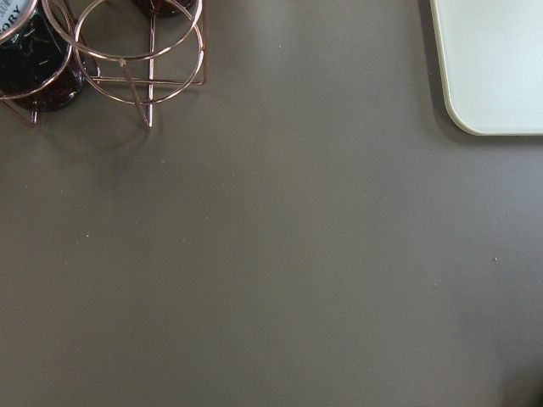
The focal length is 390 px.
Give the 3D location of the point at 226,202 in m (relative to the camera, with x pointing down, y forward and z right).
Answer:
(-0.003, 0.332, -0.039)

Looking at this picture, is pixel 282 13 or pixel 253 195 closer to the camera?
pixel 253 195

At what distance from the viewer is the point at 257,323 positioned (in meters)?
0.321

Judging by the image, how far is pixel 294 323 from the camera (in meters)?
0.326

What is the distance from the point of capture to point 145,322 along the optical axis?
307 mm

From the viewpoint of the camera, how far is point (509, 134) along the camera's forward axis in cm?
38.6

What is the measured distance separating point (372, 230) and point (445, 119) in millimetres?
135

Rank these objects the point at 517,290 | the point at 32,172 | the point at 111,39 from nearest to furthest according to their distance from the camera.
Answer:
the point at 32,172 < the point at 111,39 < the point at 517,290

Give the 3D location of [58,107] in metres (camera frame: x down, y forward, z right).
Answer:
(-0.078, 0.312, -0.169)

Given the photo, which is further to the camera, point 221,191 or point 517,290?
point 517,290

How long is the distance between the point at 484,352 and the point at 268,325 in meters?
0.196

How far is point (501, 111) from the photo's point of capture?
1.276 feet

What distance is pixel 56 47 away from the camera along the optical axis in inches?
9.70

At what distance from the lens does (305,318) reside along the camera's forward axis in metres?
0.328

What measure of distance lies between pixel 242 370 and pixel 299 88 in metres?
0.248

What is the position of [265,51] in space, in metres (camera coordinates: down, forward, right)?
(-0.141, 0.360, -0.005)

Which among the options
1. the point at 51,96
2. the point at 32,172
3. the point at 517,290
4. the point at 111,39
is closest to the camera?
the point at 51,96

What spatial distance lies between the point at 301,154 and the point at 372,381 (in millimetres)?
201

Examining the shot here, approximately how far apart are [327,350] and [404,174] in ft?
0.562

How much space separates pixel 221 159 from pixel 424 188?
18.8 cm

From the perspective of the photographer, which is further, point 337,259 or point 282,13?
point 282,13

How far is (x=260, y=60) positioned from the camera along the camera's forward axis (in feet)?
1.174

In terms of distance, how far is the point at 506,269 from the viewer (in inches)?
14.44
